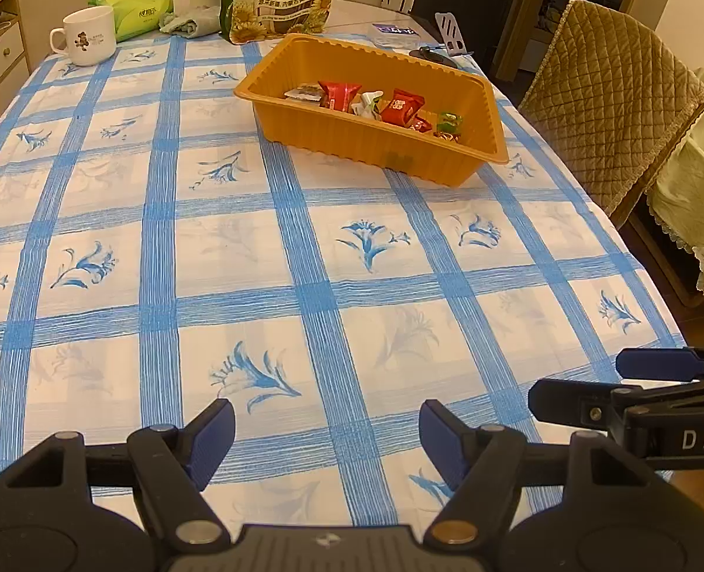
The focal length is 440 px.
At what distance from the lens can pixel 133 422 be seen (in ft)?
0.788

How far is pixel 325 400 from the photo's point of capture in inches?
10.90

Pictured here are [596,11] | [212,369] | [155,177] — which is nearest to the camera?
[212,369]

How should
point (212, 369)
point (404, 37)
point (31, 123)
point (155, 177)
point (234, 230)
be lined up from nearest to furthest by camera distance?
point (212, 369)
point (234, 230)
point (155, 177)
point (31, 123)
point (404, 37)

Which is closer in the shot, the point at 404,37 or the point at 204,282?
the point at 204,282

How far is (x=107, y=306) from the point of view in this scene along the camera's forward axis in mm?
287

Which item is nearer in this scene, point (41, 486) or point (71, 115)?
point (41, 486)

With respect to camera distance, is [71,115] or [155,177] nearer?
[155,177]

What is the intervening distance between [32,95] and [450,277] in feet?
2.030

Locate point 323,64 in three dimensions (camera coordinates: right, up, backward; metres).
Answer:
(-0.035, 0.293, -0.523)

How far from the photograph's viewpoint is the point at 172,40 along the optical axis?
60.3 cm

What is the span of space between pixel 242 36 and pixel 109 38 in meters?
0.216

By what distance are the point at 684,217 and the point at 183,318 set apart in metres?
2.057

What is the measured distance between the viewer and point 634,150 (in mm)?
770

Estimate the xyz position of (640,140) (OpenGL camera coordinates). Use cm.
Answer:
(62.2, 31.5, -74.9)

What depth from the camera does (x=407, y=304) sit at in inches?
13.31

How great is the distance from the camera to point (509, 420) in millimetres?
290

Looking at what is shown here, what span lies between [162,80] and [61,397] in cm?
45.2

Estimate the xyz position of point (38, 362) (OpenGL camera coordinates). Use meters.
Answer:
(-0.222, -0.053, -0.248)

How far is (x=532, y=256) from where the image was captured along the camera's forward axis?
0.404 metres

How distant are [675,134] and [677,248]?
129.2cm

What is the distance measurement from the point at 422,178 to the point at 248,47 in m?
0.394

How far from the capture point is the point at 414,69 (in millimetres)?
513
